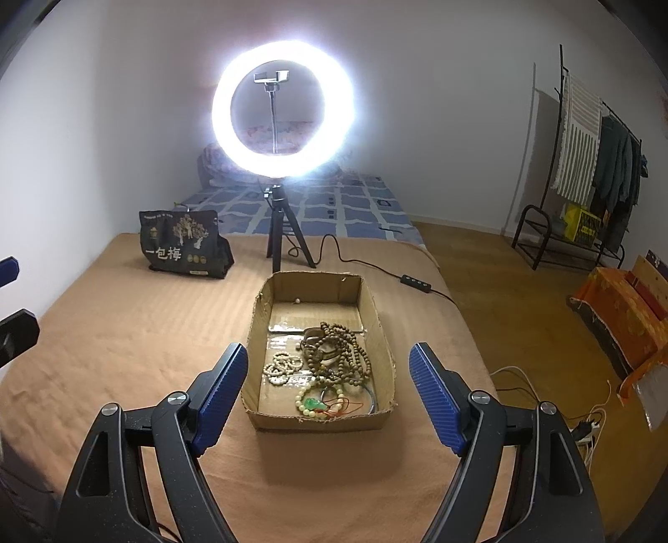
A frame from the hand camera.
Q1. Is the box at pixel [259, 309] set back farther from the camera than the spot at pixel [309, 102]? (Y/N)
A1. N.

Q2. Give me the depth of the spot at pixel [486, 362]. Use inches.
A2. The camera is 29.9 inches from the spot at pixel [486, 362].

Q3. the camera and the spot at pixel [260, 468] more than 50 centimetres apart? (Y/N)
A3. N.

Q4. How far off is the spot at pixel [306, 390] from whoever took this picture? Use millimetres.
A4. That's 313 millimetres.

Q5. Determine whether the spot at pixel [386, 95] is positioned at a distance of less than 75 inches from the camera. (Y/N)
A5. Y.

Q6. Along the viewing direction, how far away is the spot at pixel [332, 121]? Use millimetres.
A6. Around 362 millimetres.

